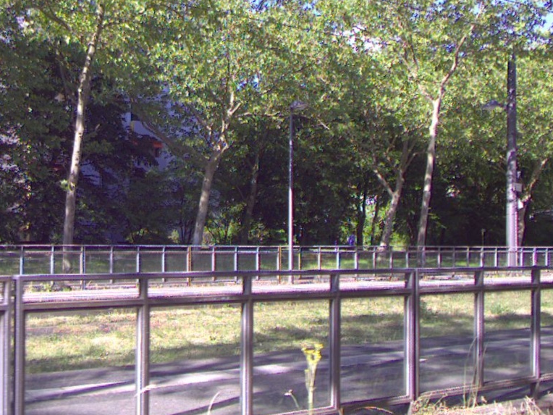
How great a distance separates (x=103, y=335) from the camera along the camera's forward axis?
30.5 feet

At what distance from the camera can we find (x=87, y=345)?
28.2 ft

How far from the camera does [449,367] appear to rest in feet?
21.8

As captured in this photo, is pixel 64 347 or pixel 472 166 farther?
pixel 472 166

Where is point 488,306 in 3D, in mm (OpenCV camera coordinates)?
(3891, 1815, 14616)

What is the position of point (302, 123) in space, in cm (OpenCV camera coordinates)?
(142, -499, 4569)

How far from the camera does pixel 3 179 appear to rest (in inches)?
1534

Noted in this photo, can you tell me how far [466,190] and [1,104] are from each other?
132 feet

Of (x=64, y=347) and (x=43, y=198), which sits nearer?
(x=64, y=347)

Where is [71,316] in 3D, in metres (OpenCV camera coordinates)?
(-3.37, 1.74, 11.37)

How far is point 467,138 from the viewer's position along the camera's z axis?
149 feet

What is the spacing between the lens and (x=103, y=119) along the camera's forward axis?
40862 millimetres

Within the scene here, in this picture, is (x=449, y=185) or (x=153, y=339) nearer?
(x=153, y=339)

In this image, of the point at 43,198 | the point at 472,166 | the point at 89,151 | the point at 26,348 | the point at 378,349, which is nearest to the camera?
the point at 378,349

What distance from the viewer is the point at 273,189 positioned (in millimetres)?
52075

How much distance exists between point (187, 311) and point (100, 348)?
3802 mm

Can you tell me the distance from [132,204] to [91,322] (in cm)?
3234

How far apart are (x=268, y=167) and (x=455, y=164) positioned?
52.8 feet

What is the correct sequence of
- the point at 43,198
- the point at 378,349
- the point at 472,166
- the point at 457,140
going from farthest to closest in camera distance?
the point at 472,166, the point at 457,140, the point at 43,198, the point at 378,349

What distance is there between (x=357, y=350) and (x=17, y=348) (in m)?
4.02

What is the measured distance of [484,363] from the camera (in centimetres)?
659

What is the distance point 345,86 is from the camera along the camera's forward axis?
38345 mm

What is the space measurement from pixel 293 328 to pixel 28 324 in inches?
159
